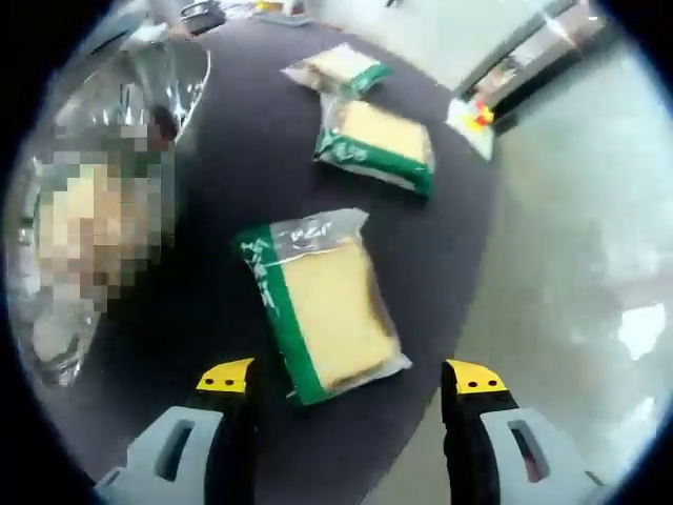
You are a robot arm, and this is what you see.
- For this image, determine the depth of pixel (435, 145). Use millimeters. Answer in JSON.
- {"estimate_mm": 291}
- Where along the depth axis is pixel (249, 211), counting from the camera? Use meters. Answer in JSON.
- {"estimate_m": 0.189}
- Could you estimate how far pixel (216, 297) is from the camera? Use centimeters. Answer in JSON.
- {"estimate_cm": 16.6}
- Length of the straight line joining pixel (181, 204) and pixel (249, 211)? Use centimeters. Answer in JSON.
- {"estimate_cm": 7.4}
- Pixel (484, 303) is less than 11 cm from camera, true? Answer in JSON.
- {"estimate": false}
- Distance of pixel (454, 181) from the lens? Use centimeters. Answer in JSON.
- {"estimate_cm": 28.6}
